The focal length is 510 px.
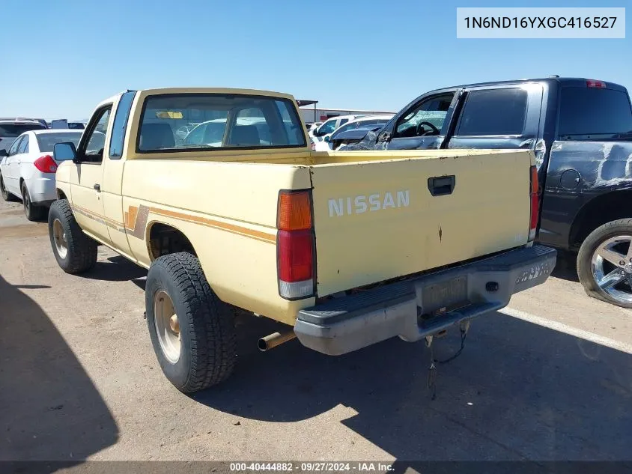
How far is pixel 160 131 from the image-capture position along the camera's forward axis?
394 cm

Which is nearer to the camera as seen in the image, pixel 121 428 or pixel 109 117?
pixel 121 428

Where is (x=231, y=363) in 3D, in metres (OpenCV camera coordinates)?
(-0.51, 0.76, 3.07)

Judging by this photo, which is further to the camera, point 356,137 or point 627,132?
point 356,137

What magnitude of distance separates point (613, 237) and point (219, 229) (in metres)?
3.67

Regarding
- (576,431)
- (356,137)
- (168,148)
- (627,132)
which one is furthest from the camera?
(356,137)

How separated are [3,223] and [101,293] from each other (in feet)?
17.0

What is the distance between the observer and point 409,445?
8.89 ft

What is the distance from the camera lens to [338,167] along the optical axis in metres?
2.40

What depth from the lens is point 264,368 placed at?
360 cm

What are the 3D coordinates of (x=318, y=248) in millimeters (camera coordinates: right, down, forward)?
(12, 52, 2363)

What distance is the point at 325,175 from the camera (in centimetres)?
235

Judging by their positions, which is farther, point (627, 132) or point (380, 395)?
point (627, 132)

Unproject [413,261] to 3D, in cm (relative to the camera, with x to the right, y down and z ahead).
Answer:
(53, 13, 275)

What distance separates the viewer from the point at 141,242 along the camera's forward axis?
3669 mm

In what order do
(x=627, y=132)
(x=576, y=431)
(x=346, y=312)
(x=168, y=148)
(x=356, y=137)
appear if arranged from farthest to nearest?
(x=356, y=137), (x=627, y=132), (x=168, y=148), (x=576, y=431), (x=346, y=312)

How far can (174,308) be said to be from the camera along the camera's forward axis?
3058 mm

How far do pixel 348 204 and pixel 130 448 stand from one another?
175cm

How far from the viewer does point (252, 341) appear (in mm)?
4031

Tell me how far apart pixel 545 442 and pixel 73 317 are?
12.6ft

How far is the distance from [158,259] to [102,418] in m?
0.99

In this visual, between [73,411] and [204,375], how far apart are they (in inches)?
32.5

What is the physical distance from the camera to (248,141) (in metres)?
4.39
